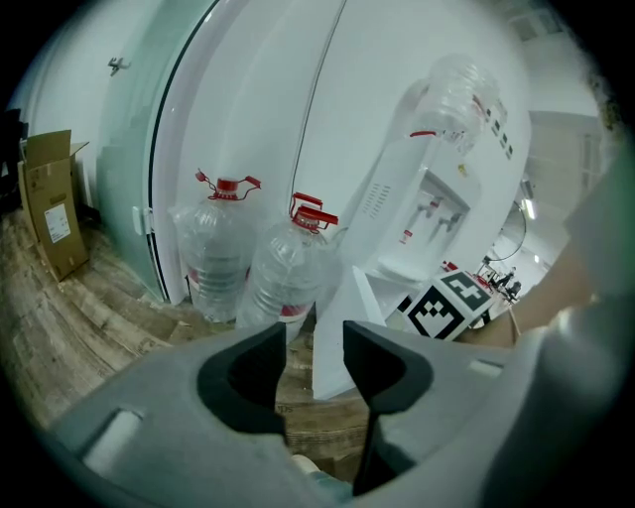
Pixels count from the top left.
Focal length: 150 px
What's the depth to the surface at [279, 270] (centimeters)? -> 39
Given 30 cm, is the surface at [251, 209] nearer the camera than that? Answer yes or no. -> No
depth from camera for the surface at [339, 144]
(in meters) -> 0.50
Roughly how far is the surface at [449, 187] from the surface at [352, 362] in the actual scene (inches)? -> 20
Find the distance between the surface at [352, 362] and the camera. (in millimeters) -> 95
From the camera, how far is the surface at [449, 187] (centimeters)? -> 33
